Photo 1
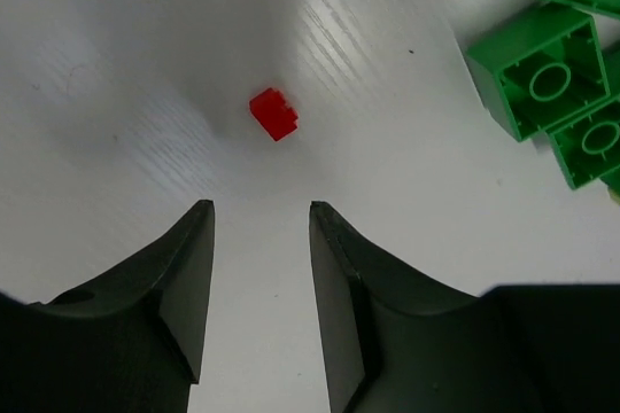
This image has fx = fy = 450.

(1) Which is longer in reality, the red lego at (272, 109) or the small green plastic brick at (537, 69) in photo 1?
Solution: the small green plastic brick
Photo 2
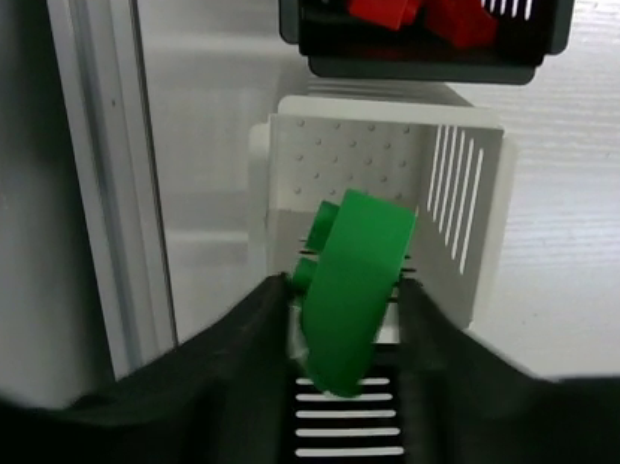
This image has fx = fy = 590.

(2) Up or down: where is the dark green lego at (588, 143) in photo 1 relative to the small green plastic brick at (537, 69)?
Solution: down
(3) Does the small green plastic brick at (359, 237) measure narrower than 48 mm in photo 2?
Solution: yes
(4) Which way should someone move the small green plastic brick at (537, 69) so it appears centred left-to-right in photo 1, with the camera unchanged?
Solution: left
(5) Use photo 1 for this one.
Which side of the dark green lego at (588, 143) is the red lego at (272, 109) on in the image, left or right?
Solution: left
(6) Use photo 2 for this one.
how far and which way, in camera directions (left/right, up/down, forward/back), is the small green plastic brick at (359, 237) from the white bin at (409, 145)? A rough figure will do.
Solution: 23 mm left / 41 mm down / 146 mm back
